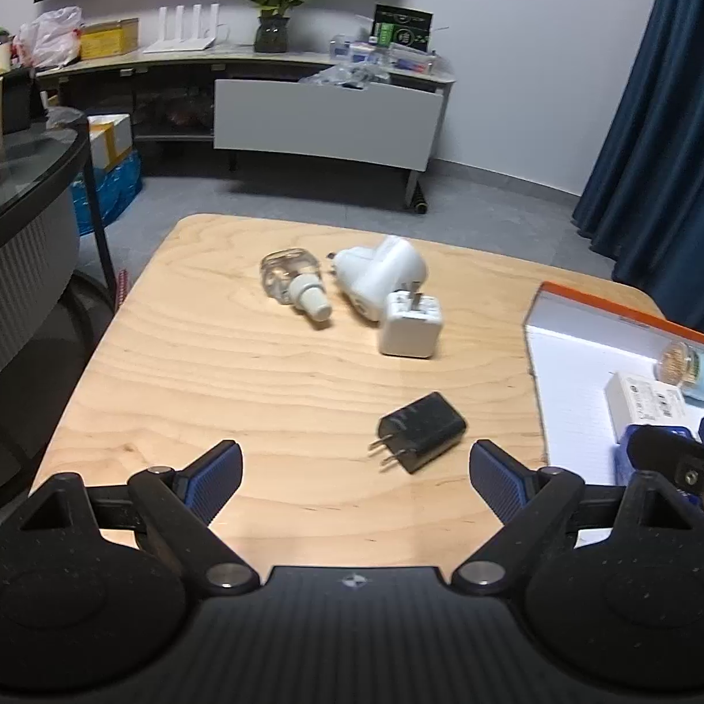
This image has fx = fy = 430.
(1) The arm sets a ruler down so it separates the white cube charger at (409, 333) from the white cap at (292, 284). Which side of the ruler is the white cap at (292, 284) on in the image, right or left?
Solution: Left
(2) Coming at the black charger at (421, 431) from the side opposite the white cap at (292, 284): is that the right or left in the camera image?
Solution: Right
